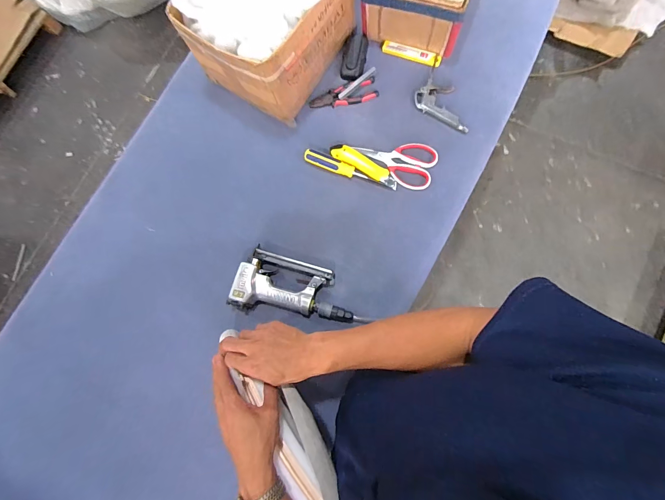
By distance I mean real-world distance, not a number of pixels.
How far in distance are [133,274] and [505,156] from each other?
1.47m

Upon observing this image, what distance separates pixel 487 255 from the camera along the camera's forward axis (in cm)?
139.8

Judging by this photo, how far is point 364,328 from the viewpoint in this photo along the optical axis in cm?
43.6

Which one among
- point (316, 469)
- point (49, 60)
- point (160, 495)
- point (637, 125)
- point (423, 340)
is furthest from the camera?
point (49, 60)

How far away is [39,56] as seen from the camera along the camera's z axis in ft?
5.82

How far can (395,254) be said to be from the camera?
69.7cm

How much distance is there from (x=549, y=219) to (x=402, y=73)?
1.04 m

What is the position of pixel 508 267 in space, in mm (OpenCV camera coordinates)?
(728, 74, 1369)

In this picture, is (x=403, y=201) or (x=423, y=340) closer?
(x=423, y=340)

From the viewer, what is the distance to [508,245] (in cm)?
139.2

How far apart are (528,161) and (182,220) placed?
1412 millimetres

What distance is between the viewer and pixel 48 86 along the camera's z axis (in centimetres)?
173.3

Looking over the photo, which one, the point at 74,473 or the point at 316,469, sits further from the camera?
the point at 74,473

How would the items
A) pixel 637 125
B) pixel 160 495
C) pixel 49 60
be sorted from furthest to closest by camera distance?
pixel 49 60
pixel 637 125
pixel 160 495

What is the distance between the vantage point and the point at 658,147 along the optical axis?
4.572 feet

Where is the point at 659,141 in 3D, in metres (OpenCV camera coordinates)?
(1.380, -0.456, 1.396)

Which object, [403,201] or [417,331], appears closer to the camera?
[417,331]

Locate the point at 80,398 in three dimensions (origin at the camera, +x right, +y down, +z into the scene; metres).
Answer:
(-0.597, 0.352, 0.783)

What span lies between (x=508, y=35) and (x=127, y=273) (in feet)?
3.35

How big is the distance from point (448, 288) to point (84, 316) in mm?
1245

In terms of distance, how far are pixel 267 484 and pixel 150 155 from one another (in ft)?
2.33

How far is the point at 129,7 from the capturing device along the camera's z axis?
5.452 feet

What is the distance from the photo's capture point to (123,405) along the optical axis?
71.6cm
